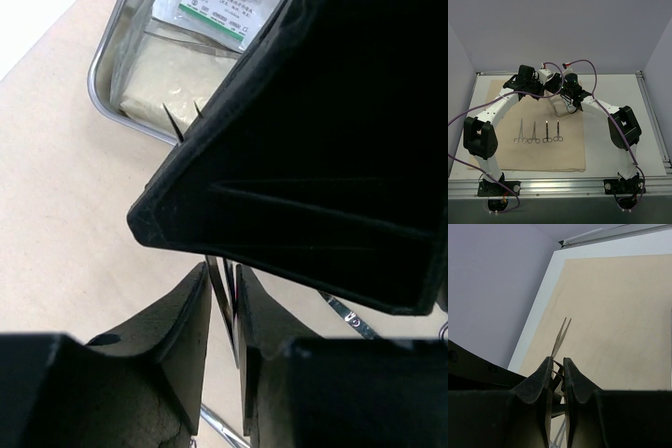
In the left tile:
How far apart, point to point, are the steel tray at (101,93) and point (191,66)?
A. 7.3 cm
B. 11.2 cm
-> A. 7.3 cm
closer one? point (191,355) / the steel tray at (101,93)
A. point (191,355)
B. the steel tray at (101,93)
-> A. point (191,355)
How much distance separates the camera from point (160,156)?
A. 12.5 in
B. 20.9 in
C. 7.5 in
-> A. 12.5 in
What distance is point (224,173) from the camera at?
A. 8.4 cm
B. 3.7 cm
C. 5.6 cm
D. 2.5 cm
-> A. 8.4 cm
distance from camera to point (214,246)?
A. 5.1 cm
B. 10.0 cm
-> B. 10.0 cm
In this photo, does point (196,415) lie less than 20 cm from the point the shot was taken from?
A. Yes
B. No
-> A. Yes
